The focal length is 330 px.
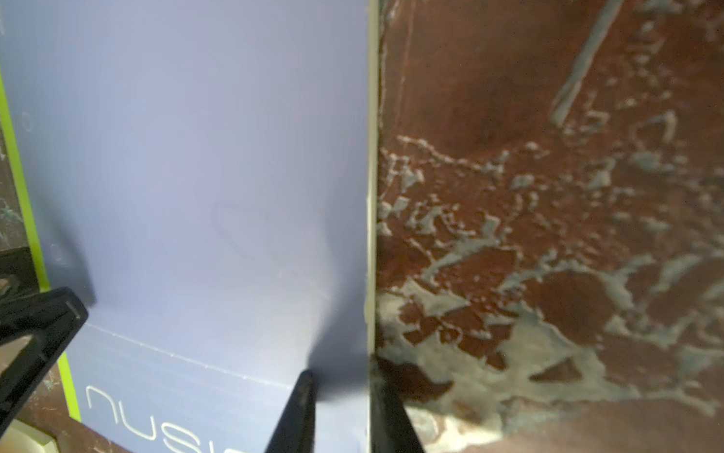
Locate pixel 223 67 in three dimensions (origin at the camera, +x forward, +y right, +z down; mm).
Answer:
(82, -37, -40)

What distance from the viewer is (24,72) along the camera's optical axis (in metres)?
0.105

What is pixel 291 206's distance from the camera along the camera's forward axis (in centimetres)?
9.0

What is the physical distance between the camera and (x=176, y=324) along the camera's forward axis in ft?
0.382

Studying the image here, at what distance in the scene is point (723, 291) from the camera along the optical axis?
69mm

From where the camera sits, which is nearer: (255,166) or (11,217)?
(255,166)

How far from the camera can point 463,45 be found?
6.9 centimetres

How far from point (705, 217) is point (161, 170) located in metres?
0.132

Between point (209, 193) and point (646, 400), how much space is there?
11.8 cm

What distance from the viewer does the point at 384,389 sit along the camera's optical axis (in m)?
0.087

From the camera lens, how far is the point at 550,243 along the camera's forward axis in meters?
0.075

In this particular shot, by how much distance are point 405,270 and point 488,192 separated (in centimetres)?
2.8

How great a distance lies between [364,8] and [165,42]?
2.26 inches

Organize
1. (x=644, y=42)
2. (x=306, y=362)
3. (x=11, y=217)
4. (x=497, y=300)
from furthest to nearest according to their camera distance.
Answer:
(x=11, y=217), (x=306, y=362), (x=497, y=300), (x=644, y=42)

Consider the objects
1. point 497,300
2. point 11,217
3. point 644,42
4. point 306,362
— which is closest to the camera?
point 644,42

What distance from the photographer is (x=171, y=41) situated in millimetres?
84

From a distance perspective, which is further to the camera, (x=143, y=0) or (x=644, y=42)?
(x=143, y=0)

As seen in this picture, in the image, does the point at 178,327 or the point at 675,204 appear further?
the point at 178,327

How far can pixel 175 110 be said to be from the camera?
90 millimetres

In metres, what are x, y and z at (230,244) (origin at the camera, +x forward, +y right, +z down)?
(0.099, -0.041, 0.005)

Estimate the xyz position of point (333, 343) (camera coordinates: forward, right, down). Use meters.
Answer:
(0.099, -0.009, 0.032)

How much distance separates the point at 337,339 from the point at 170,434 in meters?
0.098

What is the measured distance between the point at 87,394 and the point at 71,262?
0.068 meters
